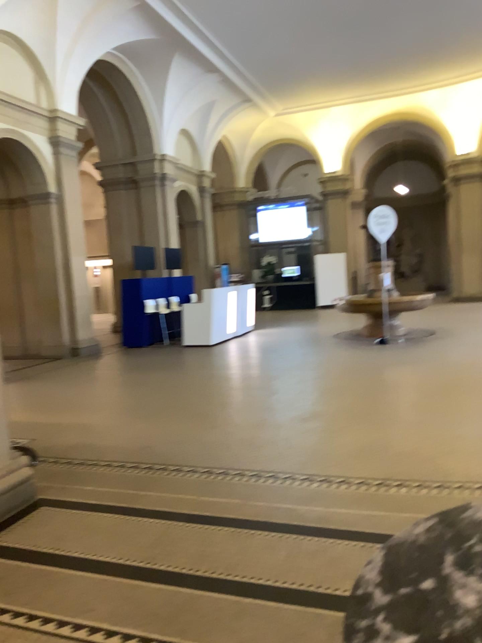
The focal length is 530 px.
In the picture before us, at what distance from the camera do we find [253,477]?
12.2ft

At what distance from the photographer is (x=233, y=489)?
353 cm

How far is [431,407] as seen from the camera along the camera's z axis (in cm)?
495

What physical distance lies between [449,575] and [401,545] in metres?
0.07

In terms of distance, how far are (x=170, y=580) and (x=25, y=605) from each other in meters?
0.65

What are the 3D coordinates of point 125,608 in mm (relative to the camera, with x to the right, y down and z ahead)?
(-502, 1288, 2326)

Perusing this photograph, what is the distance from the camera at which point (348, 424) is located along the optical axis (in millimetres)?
4719

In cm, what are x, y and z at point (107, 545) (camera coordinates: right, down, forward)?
(-72, 125, 288)

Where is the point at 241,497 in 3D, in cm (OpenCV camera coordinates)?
(1, 118, 341)

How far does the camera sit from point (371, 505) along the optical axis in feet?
10.3

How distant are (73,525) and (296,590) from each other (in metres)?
1.48

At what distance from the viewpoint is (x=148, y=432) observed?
482 cm

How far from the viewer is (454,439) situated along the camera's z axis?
4.11 metres

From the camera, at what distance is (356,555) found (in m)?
2.62

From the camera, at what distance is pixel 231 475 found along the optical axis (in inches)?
149
